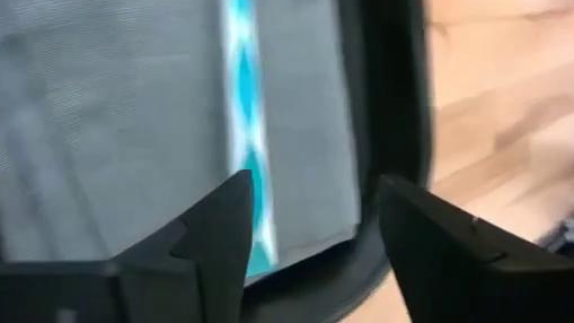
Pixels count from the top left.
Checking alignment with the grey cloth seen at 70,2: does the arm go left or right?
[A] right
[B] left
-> [B] left
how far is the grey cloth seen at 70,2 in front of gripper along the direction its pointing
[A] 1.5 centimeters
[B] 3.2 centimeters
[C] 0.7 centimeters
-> [B] 3.2 centimeters
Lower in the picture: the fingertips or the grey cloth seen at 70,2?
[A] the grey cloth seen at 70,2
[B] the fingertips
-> [B] the fingertips
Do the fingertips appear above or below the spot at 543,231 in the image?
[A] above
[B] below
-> [A] above
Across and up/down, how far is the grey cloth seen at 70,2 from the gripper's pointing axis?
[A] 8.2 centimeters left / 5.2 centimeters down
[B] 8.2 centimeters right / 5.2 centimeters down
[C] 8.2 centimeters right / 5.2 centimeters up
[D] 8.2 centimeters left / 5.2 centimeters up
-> [D] 8.2 centimeters left / 5.2 centimeters up
